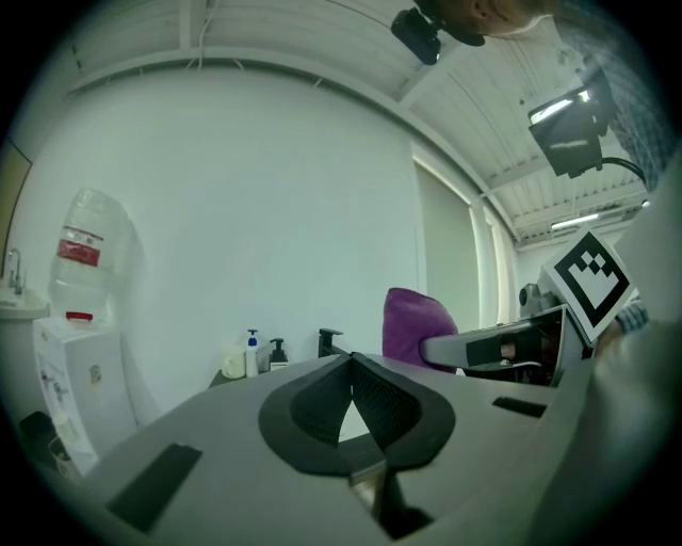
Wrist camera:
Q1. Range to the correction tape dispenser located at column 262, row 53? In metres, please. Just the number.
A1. No correction tape dispenser visible

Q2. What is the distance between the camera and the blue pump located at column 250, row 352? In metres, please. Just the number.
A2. 0.50

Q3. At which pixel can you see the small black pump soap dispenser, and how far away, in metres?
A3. column 277, row 354, 0.57 meters

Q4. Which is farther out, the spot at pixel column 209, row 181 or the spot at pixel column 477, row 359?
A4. spot at pixel column 209, row 181

